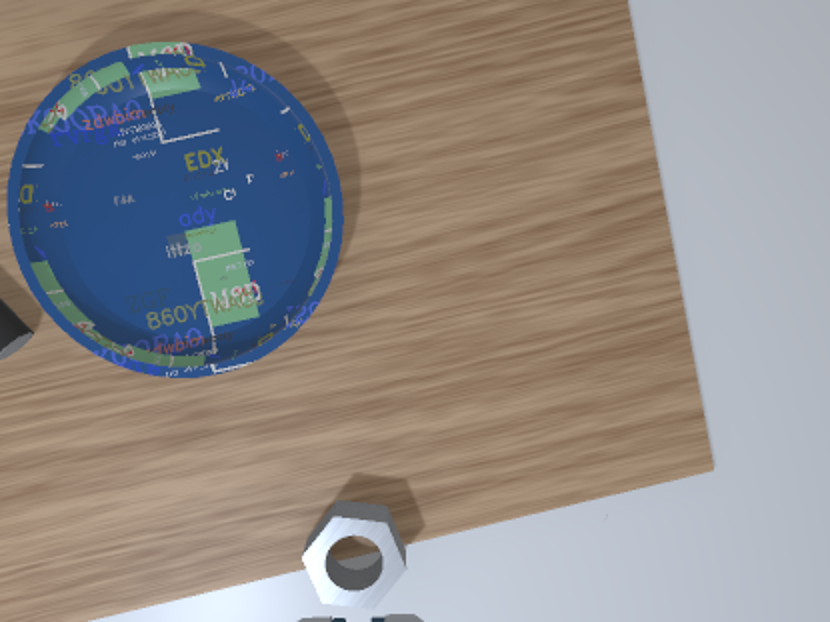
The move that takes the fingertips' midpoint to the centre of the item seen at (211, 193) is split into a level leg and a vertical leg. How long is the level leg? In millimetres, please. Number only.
109
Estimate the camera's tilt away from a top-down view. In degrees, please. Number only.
5
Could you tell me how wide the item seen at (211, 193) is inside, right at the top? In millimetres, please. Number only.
123
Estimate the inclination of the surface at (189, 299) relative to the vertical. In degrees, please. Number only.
90
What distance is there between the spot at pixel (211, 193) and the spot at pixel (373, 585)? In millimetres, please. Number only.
178
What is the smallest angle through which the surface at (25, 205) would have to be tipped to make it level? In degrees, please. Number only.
59
